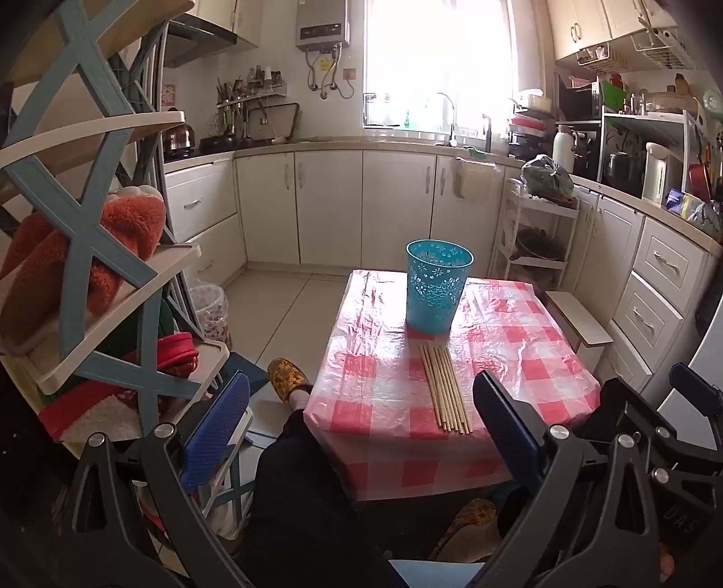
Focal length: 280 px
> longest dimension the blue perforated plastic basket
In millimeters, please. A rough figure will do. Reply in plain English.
It measures roughly 194 mm.
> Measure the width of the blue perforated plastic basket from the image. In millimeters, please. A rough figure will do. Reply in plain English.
Just about 107 mm.
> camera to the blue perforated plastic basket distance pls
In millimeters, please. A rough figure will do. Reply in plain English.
About 462 mm from the camera.
